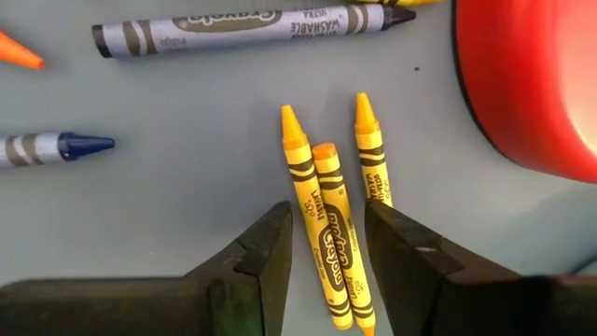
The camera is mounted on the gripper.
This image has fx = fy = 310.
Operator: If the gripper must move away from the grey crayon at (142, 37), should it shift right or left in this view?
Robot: Right.
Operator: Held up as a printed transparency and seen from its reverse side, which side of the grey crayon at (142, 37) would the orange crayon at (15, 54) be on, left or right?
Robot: Right.
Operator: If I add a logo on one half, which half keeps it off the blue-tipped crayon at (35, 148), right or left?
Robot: Right.
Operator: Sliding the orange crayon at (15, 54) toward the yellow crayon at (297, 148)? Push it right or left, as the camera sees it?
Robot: Right.
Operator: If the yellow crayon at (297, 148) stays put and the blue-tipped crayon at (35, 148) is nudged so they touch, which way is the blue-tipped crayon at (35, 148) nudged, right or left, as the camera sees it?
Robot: Right.
